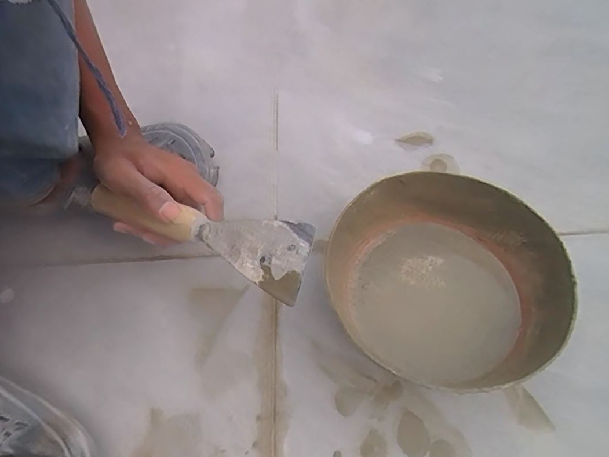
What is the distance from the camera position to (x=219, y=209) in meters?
0.349

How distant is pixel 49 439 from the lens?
0.290 meters

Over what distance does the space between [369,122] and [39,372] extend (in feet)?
1.444

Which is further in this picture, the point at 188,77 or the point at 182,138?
the point at 188,77

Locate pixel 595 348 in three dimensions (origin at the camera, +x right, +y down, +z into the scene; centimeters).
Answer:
(26.0, 10.7, 34.1)

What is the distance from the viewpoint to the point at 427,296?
0.361 metres

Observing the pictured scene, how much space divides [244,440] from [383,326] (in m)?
0.151

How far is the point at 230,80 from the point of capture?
0.543 metres

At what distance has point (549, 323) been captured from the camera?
1.010ft

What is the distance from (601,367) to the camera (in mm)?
331

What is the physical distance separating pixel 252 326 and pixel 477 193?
244 millimetres

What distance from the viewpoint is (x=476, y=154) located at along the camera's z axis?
45.8cm

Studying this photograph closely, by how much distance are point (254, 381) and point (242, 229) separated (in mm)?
133

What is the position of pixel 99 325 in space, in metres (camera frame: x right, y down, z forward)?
(-0.198, 0.093, 0.377)

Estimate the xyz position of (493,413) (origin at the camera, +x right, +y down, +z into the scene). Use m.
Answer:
(0.154, 0.150, 0.311)

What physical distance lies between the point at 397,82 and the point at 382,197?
0.247m

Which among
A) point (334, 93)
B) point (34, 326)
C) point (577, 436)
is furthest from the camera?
point (334, 93)

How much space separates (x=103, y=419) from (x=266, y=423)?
13.8cm

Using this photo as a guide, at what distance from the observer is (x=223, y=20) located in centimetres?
62.4

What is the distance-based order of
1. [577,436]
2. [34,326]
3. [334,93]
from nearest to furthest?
[577,436] → [34,326] → [334,93]

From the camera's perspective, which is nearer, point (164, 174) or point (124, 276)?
point (164, 174)

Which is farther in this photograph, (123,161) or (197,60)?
(197,60)

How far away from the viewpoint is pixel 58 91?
0.266 meters
